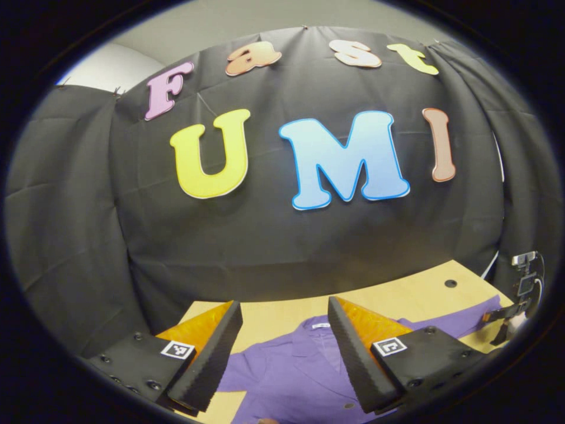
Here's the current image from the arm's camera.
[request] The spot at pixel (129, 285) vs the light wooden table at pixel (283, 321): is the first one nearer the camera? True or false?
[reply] False
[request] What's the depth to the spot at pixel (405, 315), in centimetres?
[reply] The depth is 54.8 centimetres.
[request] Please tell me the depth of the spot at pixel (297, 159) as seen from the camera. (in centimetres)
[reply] Looks like 73.5 centimetres.
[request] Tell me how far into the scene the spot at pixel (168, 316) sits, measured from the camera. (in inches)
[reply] 44.8 inches from the camera.
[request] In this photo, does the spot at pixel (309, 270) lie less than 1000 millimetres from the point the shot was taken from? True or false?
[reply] True
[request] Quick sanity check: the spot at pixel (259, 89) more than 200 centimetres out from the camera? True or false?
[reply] False
